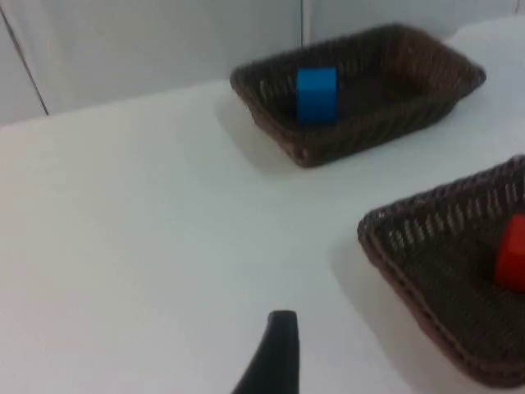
Looking through the back of a transparency of this image, is the blue cube @ (x=316, y=82) on the right or left of the red cube @ (x=509, y=275)?
Answer: Right
From the camera's view, the space between the red cube @ (x=509, y=275) and the blue cube @ (x=316, y=82) lies on which side of the red cube @ (x=509, y=275), left or right?
Answer: Left
Sliding a ruler held flat across the picture from its bottom edge upward, which of the blue cube @ (x=316, y=82) or the red cube @ (x=509, y=275) does the ruler reach first?
Answer: The red cube
